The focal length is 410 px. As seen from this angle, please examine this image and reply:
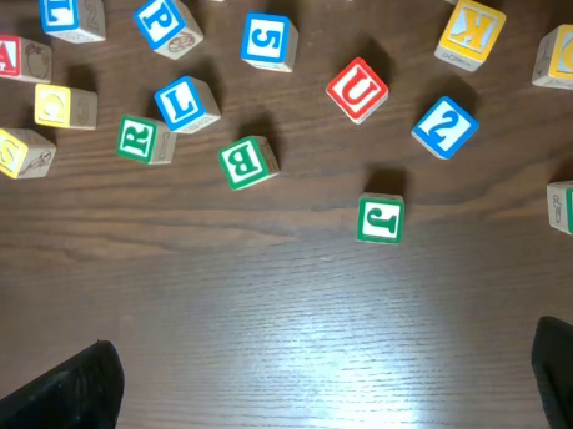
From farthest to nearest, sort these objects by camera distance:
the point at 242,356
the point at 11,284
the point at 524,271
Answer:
the point at 11,284 → the point at 242,356 → the point at 524,271

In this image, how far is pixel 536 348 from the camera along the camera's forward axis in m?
0.090

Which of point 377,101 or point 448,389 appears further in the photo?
point 448,389

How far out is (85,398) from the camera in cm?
8.4

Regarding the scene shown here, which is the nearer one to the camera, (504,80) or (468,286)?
(504,80)

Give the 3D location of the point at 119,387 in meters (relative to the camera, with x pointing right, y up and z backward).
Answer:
(-0.040, -0.041, -0.099)

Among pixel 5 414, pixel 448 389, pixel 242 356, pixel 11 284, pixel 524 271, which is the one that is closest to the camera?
pixel 5 414

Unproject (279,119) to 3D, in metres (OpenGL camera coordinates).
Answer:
(-0.005, 0.071, -0.304)

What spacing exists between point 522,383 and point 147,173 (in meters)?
0.333

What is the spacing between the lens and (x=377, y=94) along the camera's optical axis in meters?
0.256

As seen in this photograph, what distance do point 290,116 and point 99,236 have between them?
19.4 cm

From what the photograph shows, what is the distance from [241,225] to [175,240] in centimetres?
5.9

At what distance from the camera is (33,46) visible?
32.1 cm

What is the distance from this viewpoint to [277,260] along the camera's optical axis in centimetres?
32.1

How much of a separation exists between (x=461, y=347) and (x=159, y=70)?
0.314m

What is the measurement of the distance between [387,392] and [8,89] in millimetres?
402

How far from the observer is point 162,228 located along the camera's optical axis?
1.116 feet

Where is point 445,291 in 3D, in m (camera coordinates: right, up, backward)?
(0.118, -0.057, -0.293)

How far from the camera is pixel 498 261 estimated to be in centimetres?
28.1

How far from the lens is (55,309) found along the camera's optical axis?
37.9 cm

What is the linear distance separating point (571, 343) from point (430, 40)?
0.807 feet

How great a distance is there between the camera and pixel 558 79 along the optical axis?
232mm

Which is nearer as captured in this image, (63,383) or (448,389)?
(63,383)
